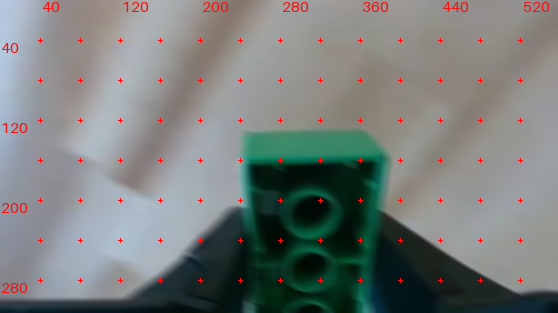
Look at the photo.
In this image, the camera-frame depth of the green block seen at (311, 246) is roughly 3 inches.
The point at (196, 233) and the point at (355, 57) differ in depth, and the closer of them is the point at (355, 57).
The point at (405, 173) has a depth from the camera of 6 inches.
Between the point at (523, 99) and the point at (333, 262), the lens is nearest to the point at (333, 262).
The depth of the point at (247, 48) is 6 inches.
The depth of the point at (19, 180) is 7 inches.
